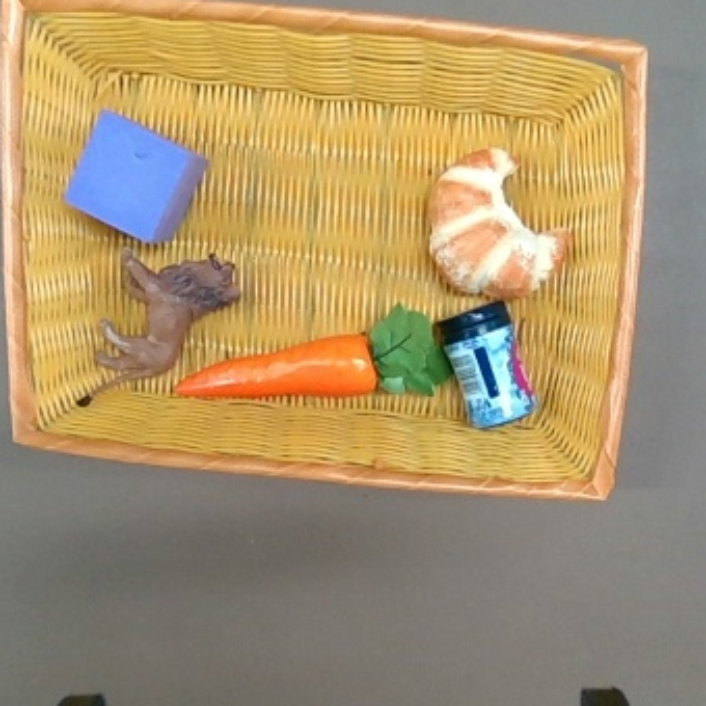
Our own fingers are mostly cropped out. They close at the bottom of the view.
(1) Which way must you shift to be aligned with the yellow tray @ (316, 13): left or right?
Solution: Left.
(2) Along the tool's pointing axis, how far past the tip is the yellow tray @ (316, 13)?
Solution: 13.4 inches.
(3) State the up/down offset of the yellow tray @ (316, 13) from the gripper's pointing line in the tool frame.
Solution: Up by 10.1 inches.
